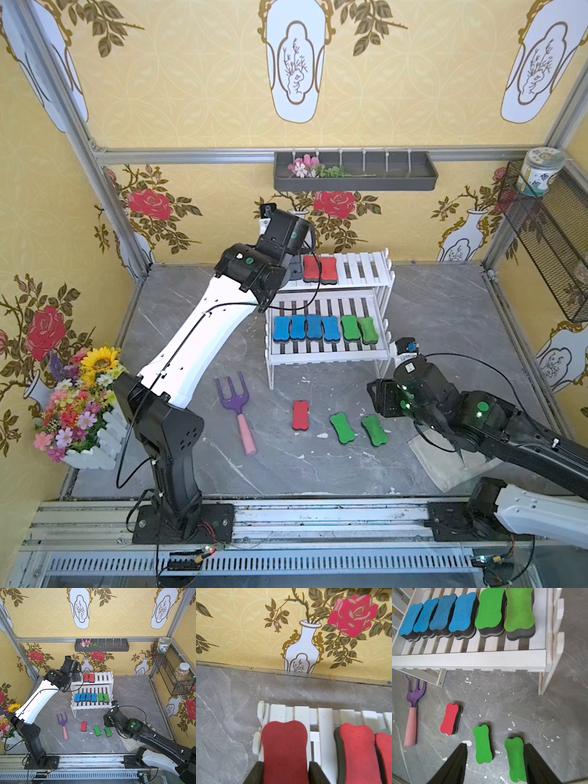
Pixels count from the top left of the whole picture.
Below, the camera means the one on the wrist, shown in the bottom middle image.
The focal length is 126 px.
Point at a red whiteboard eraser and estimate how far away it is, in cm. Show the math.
Position in the image: (284, 744)
Opposite edges: (264, 767), (307, 767)
Size in pixels = 307 - 264 = 43 px
Physical size ≈ 2.9 cm
Depth = focal length · physical size / size in pixels = 126 · 2.9 / 43 = 8.5 cm
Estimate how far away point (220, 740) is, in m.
0.42
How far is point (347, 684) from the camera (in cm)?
53.3
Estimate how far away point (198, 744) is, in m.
0.41
